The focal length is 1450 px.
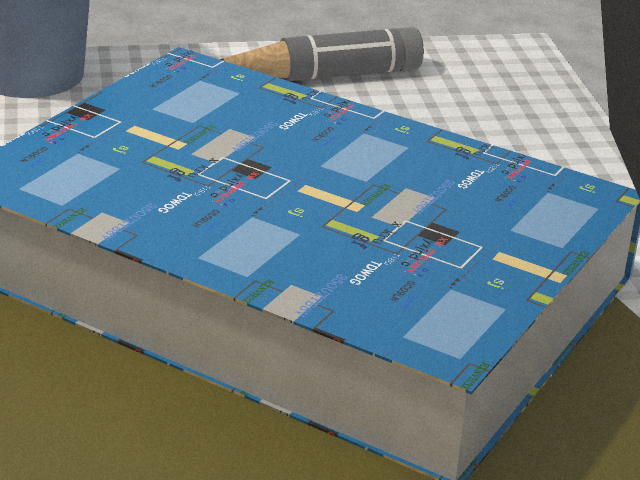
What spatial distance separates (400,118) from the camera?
0.532 metres

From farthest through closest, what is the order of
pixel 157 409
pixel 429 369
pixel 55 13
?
pixel 55 13
pixel 157 409
pixel 429 369

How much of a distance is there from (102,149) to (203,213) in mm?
55

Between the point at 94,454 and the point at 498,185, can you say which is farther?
the point at 498,185

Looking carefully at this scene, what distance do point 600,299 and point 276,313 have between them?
0.129 m

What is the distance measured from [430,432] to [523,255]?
0.074 metres

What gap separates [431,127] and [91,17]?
7.791 ft

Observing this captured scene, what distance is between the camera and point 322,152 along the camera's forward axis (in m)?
0.507

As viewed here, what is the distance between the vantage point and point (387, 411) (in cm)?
41.7

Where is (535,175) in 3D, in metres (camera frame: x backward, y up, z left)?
(-0.500, 0.022, -0.074)

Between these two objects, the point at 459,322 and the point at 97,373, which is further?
the point at 97,373

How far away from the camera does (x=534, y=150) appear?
59.1 cm

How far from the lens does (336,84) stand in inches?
25.00

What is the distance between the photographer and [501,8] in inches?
116.23

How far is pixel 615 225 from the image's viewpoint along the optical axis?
1.554ft

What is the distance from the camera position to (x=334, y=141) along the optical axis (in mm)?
514

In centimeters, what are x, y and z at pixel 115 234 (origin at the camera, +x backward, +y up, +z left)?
(-45.5, 0.2, 6.4)
